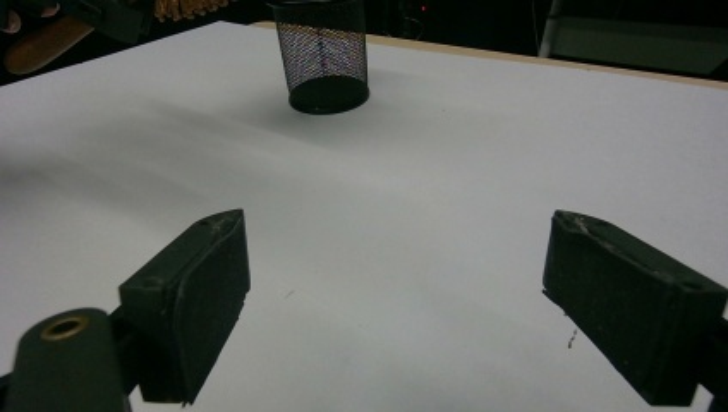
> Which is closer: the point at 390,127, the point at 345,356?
point at 345,356
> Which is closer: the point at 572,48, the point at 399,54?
point at 399,54
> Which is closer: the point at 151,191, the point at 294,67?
point at 151,191
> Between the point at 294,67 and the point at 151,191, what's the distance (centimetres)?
16.0
